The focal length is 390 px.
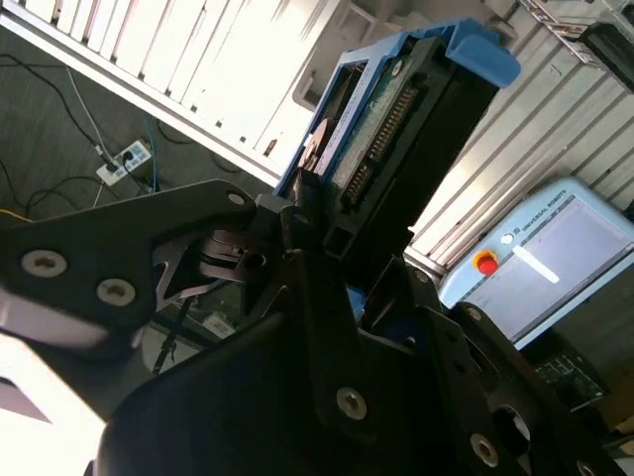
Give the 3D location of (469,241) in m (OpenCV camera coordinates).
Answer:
(0.257, 0.009, 0.654)

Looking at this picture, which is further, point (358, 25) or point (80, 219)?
point (358, 25)

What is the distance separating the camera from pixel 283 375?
0.072 meters

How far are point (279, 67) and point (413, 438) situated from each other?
1.740ft

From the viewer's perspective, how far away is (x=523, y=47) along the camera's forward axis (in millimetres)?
500

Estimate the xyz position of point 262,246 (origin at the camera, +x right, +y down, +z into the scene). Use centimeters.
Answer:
(-1.5, 0.3, 11.3)

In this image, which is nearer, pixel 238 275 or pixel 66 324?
pixel 66 324

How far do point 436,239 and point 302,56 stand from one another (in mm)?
355

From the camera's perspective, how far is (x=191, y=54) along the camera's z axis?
20.57 inches

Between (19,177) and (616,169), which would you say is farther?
(19,177)

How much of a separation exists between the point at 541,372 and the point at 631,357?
48.0 cm

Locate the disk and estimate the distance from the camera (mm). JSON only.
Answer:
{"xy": [397, 119], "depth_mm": 116}

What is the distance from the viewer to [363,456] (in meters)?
0.062

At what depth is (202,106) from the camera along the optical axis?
1.832 ft

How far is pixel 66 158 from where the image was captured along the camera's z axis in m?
1.499

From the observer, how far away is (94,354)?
0.214 ft

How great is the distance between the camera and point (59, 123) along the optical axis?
143.4cm

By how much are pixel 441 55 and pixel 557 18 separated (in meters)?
0.437
